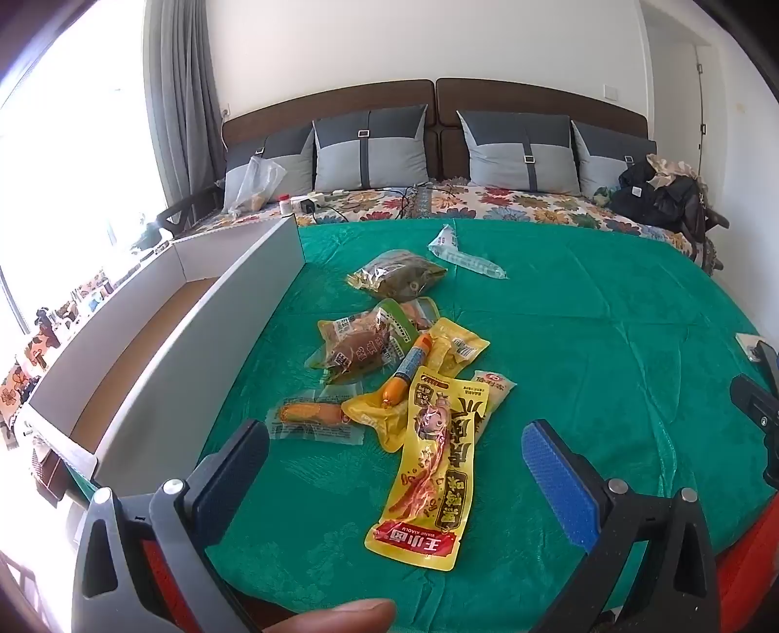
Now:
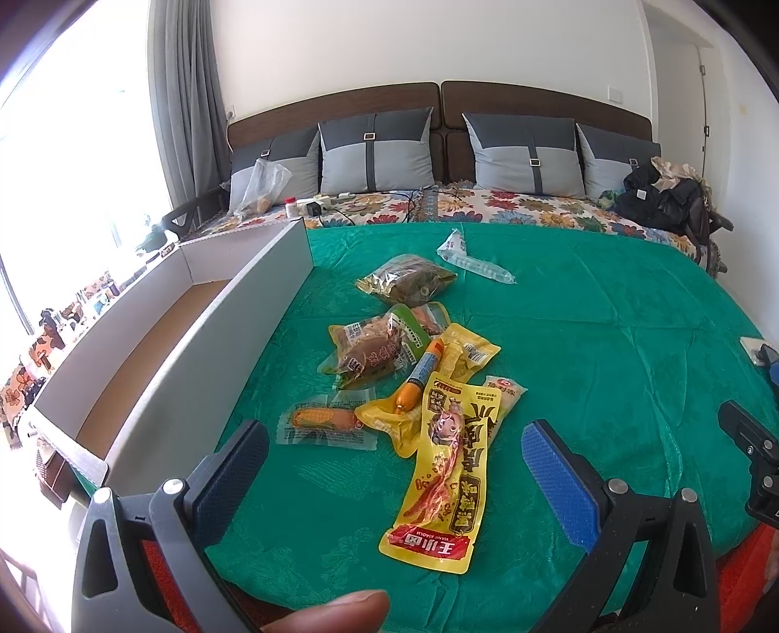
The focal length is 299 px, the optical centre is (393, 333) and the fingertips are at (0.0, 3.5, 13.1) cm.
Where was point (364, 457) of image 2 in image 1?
[351, 451]
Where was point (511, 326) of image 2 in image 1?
[501, 322]
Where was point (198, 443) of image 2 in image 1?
[187, 438]
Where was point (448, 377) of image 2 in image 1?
[435, 371]
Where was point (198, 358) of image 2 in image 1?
[188, 354]
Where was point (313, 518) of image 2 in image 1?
[300, 513]
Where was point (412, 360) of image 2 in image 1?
[400, 355]
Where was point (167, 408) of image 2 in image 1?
[156, 402]
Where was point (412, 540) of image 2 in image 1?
[397, 536]
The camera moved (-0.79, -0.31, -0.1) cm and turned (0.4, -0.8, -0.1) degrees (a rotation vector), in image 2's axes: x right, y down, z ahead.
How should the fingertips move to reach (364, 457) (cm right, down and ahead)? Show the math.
In image 1: (351, 451)
Lens distortion: small
With the camera's turn undone = (351, 451) rotated by (-0.4, 0.8, 0.1) degrees = (355, 453)
Parallax in x = 355 - 364 = -9 px, too small to triangulate
Depth by eye: about 23.3 cm
Right of the camera: about -2.4 cm
Down from the camera: about 10.2 cm
From the fingertips = (right, down, depth) - fingertips = (-2.4, 10.2, 23.3) - (0.0, 3.5, 13.1) = (-2.4, 6.7, 10.2) cm
Between the fingers? no
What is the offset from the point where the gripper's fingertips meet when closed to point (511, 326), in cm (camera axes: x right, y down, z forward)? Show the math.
In image 1: (501, 322)
Lens distortion: small
With the camera's turn undone = (501, 322) rotated by (-0.4, 0.8, 0.1) degrees = (506, 324)
Parallax in x = 506 - 511 = -5 px, too small to triangulate
Depth by eye: about 34.4 cm
Right of the camera: about 14.3 cm
Down from the camera: about -0.8 cm
From the fingertips = (right, down, depth) - fingertips = (14.3, -0.8, 34.4) - (0.0, 3.5, 13.1) = (14.3, -4.3, 21.3) cm
Between the fingers? no
